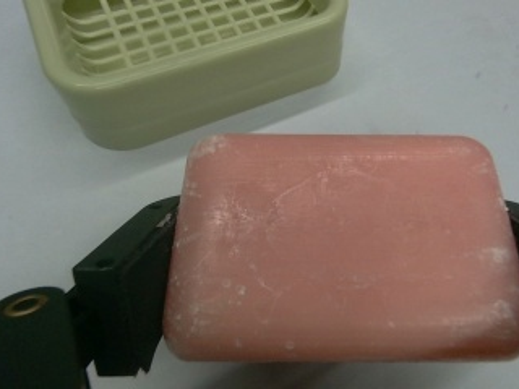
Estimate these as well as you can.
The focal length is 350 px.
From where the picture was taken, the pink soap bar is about 0.071 metres away.
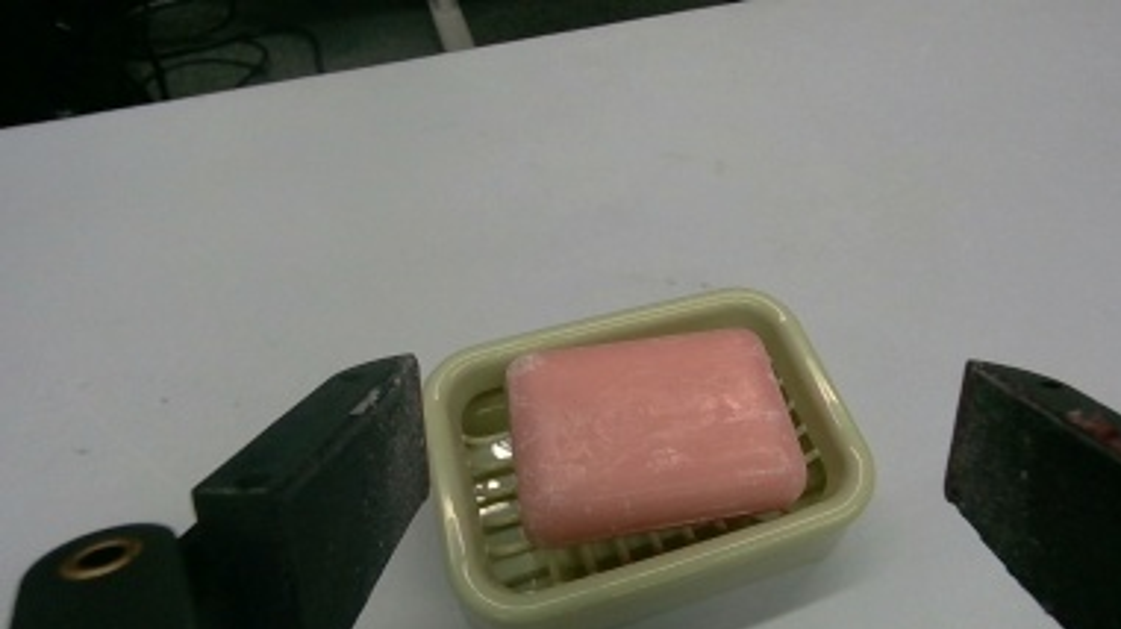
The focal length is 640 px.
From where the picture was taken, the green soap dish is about 0.159 metres away.
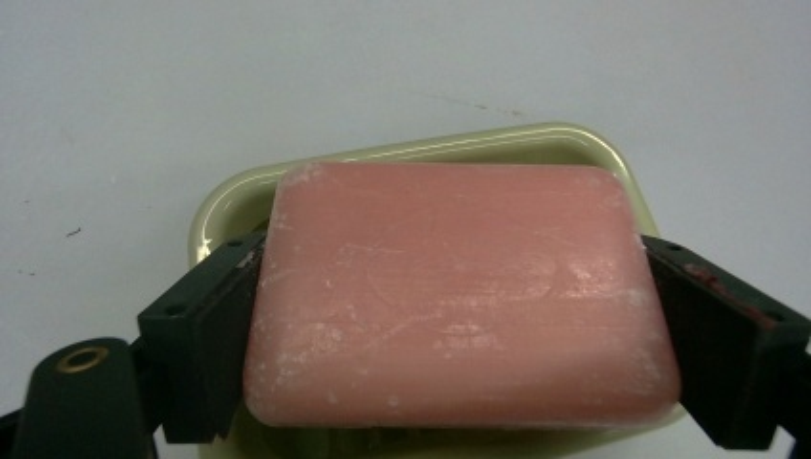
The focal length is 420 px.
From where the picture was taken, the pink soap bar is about 0.072 metres away.
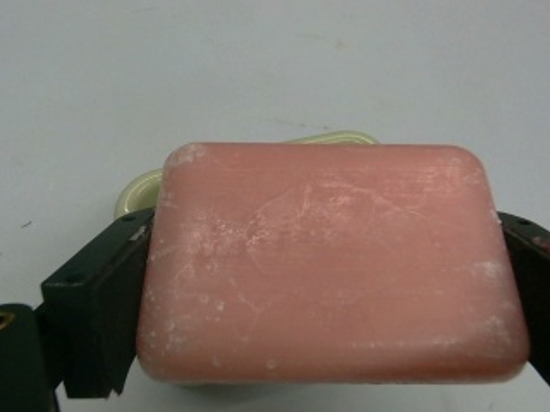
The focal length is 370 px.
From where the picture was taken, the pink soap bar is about 0.073 metres away.
